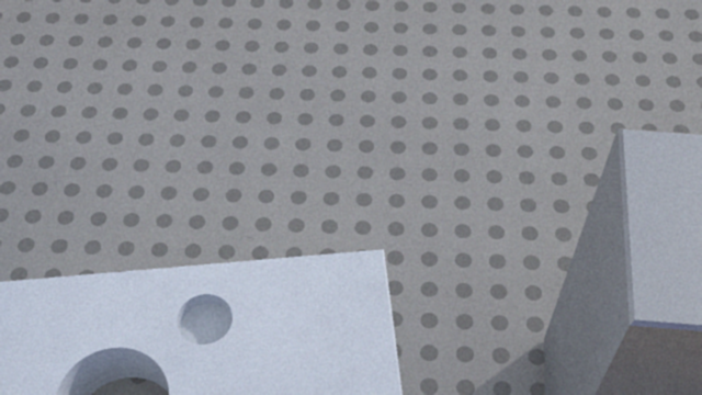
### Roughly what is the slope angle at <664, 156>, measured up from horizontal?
0°

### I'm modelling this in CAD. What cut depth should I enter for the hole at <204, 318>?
0.2 in

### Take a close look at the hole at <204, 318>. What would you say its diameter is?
0.6 in

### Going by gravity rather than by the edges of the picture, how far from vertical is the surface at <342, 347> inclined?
90°

